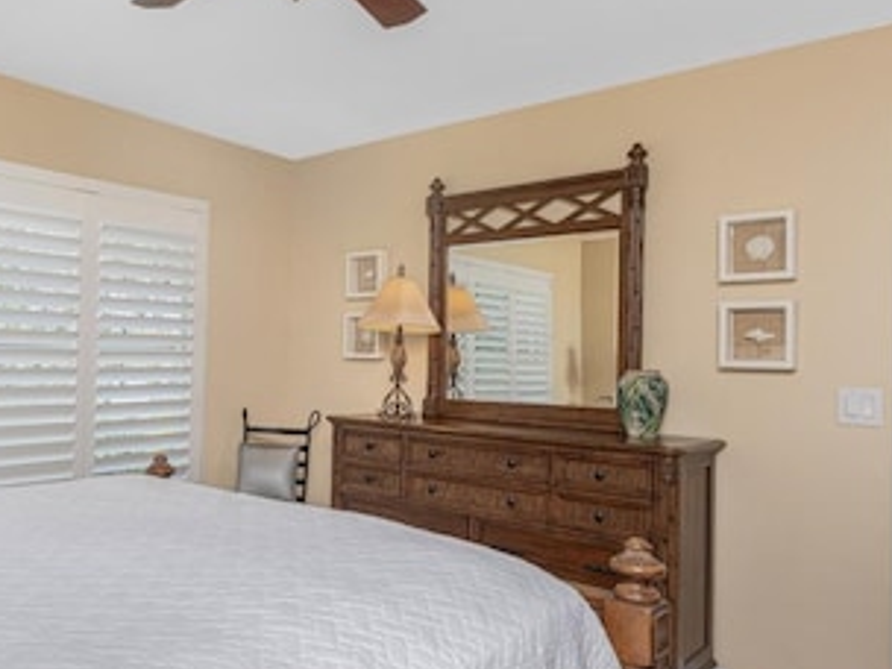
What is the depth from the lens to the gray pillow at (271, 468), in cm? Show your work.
Edge pixels: (236, 473), (297, 473)
Actual size across the line of sight ≈ 31.7 cm
Apparent size = 297 - 236 = 61 px
Focal length ≈ 790 px
Depth = focal length × actual size / apparent size = 790 × 31.7 / 61 = 410.5 cm
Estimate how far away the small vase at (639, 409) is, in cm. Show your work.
Edge pixels: (642, 369), (642, 441)
Actual size across the line of sight ≈ 28.2 cm
Apparent size = 441 - 369 = 72 px
Depth = focal length × actual size / apparent size = 790 × 28.2 / 72 = 309.4 cm
